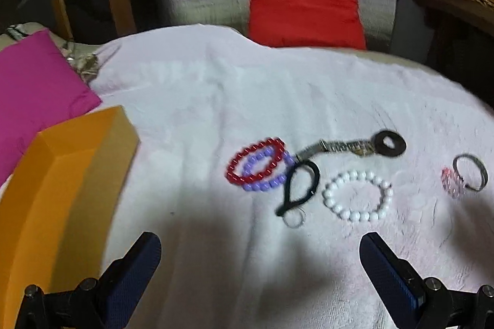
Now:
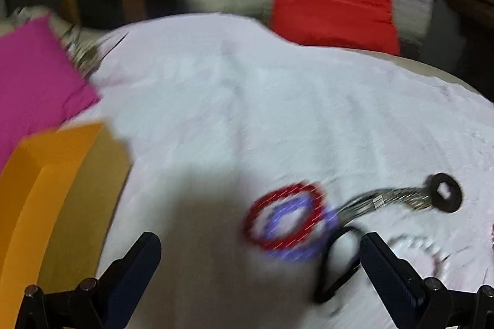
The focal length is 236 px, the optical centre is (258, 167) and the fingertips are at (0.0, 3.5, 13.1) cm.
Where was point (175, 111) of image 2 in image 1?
[170, 104]
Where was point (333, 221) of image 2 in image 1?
[292, 161]
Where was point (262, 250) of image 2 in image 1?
[240, 185]
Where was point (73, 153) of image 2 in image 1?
[89, 138]
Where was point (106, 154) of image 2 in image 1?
[120, 133]
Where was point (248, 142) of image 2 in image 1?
[228, 119]
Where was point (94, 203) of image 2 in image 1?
[106, 180]
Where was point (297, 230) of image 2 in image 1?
[266, 169]
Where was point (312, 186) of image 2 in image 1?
[275, 140]
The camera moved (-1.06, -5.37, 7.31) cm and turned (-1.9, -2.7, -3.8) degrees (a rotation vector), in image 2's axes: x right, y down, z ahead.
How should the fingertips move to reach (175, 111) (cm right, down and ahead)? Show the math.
Same point in image 1: (170, 104)
Lens distortion: too large to triangulate
Depth ≈ 32.1 cm
Right of the camera ≈ -12.0 cm
Down from the camera ≈ -8.2 cm
From the fingertips = (right, down, depth) - fingertips = (-12.0, -8.2, 32.1) - (0.0, 3.5, 13.1) = (-12.0, -11.7, 19.0) cm
Would the fingertips close on that exact spot? no
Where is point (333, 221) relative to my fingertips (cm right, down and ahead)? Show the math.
Same point in image 1: (292, 161)
Lens distortion: small
With the camera's turn undone = (292, 161) rotated by (1.9, 2.7, 3.8) degrees = (304, 156)
Disparity in y = 156 - 221 = -65 px
Pixels from centre = 156 - 167 = -11 px
Depth = (focal length × move down - pixels from centre × move ahead) / disparity = (236 × (-5.37) - (-11) × 7.31) / (-65) = (-1267.32 - (-80.41)) / (-65) = -1186.91 / (-65) = 18.3 cm
Right of the camera ≈ 6.2 cm
Down from the camera ≈ 4.5 cm
From the fingertips = (right, down, depth) - fingertips = (6.2, 4.5, 18.3) - (0.0, 3.5, 13.1) = (6.2, 1.0, 5.2) cm
Would the fingertips close on that exact spot? no
